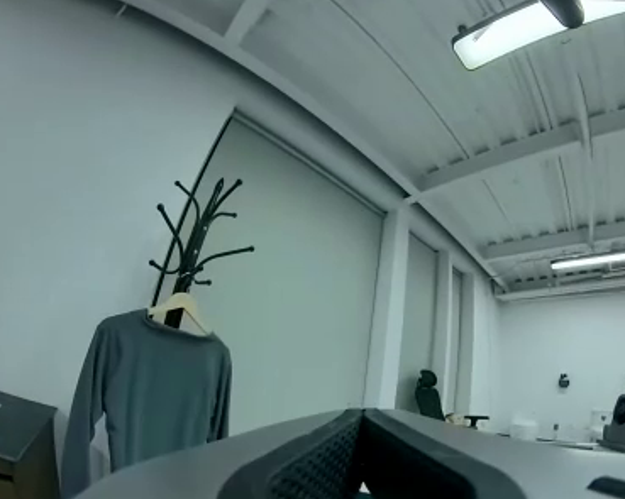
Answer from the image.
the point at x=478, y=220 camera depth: 262.7 cm
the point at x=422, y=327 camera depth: 239.1 cm
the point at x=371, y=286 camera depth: 210.3 cm
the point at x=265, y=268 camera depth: 158.9 cm
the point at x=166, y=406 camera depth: 63.5 cm
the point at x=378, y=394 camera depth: 167.1 cm
